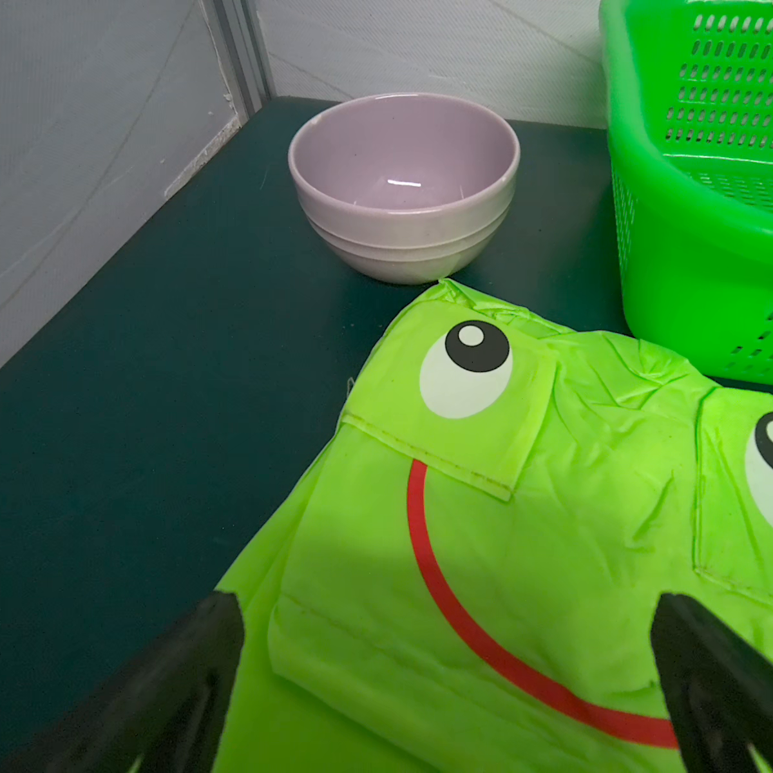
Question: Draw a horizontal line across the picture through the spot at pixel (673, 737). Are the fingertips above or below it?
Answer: above

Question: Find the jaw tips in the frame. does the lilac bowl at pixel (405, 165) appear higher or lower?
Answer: higher

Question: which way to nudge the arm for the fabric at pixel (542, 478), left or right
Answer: right

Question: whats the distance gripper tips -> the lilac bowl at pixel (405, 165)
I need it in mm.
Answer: about 245 millimetres

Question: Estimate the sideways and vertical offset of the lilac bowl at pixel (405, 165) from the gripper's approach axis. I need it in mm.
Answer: left 27 millimetres, then up 77 millimetres

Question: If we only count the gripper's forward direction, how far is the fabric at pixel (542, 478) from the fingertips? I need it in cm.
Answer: about 6.3 centimetres

